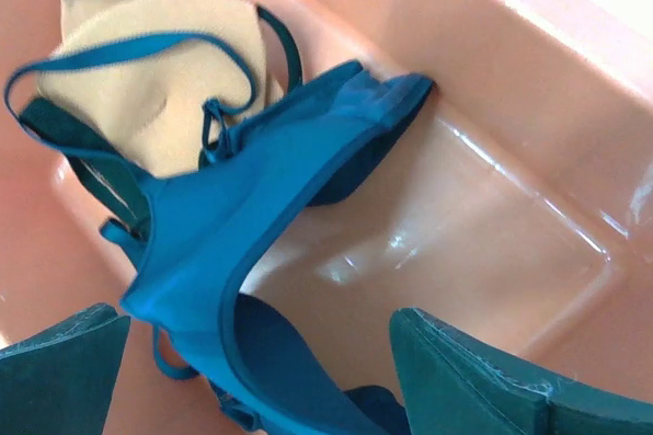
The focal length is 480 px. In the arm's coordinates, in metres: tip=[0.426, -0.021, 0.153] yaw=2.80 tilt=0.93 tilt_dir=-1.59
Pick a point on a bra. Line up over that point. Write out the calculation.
Bra: at (324, 148)
Where the gripper would land: (354, 284)
Error right in the picture ≈ 0.010 m (as if seen from straight overhead; perspective puts the point's pixel left of the landing spot)
Error up in the picture ≈ 0.060 m
Picture right, in the arm's axes = (cos(yaw), sin(yaw)) = (cos(2.80), sin(2.80)) = (-0.942, 0.335)
Picture up, in the arm's axes = (-sin(yaw), cos(yaw)) = (-0.335, -0.942)
Move = error right × picture right + error up × picture up = 0.010 × (-0.942, 0.335) + 0.060 × (-0.335, -0.942) = (-0.030, -0.053) m
Goal = tip + move = (0.426, -0.021) + (-0.030, -0.053) = (0.396, -0.074) m
Distance to move = √((-0.030)² + (-0.053)²) = 0.061 m
Already lined up (within 0.02 m)? 0.061 ≥ 0.02, so no
